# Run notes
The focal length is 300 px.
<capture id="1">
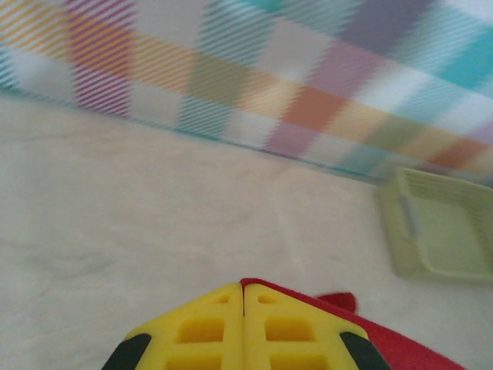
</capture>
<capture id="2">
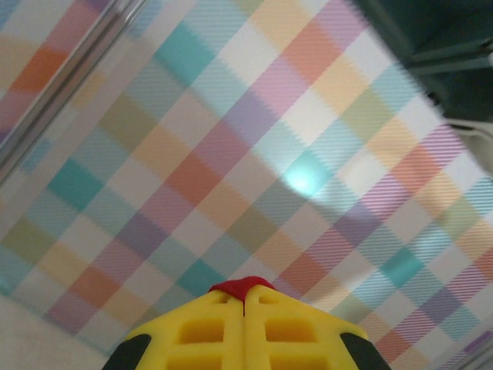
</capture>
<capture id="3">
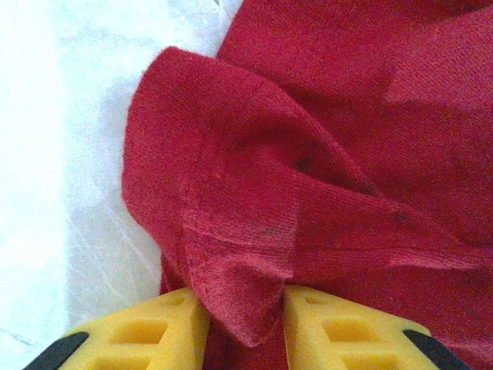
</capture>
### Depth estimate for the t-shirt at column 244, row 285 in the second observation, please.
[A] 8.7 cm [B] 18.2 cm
A

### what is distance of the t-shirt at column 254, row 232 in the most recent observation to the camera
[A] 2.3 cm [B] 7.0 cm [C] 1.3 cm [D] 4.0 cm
B

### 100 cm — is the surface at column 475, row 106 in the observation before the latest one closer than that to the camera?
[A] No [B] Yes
A

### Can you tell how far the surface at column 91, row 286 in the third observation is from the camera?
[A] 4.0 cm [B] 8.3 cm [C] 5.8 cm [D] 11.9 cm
B

